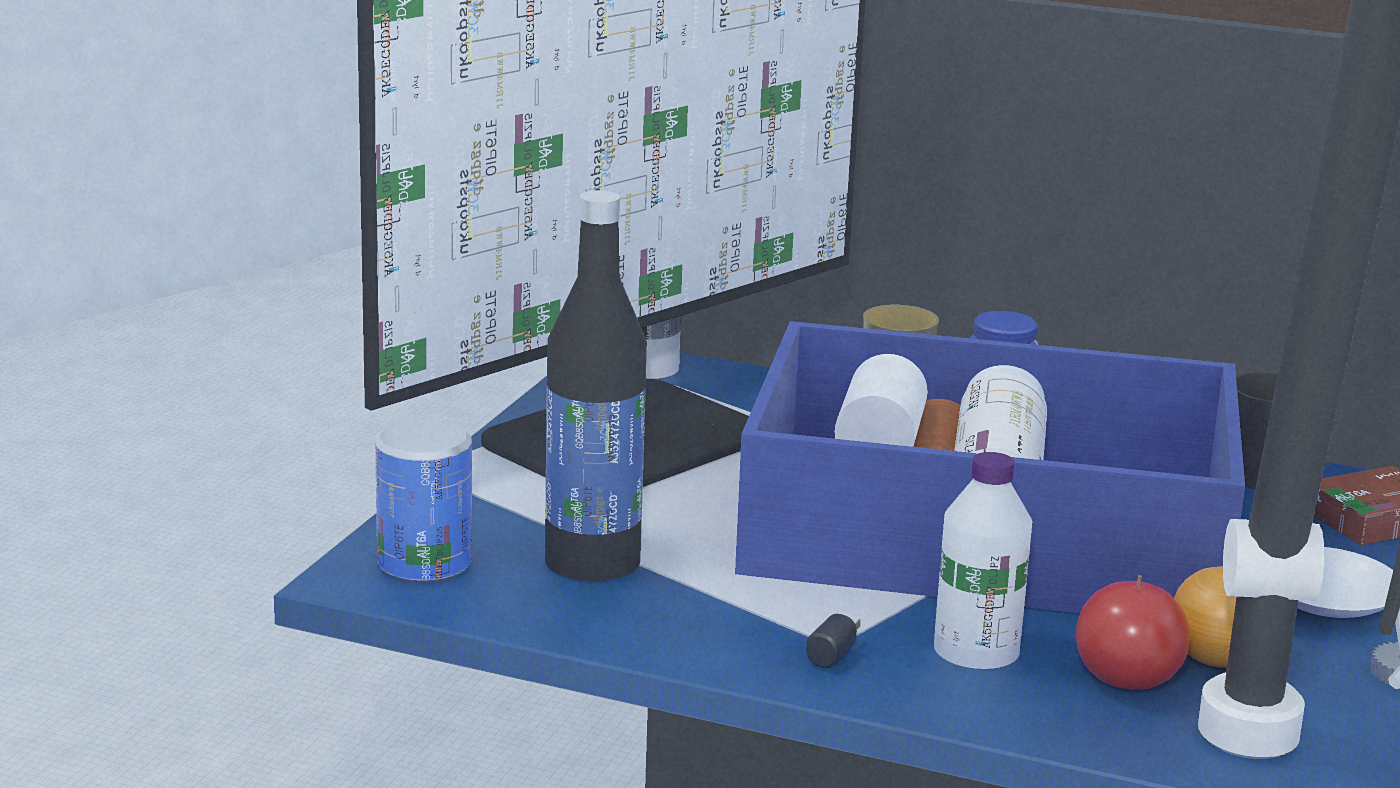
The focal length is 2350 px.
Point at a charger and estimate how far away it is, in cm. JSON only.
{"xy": [832, 640], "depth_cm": 170.3}
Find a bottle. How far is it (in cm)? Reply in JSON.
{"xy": [595, 411], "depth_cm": 177.8}
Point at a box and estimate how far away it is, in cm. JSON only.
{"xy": [1362, 504], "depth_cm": 195.6}
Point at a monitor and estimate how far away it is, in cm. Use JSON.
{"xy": [565, 120], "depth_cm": 191.9}
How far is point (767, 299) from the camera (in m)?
2.49
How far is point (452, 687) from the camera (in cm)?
322.2
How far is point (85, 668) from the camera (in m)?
3.23
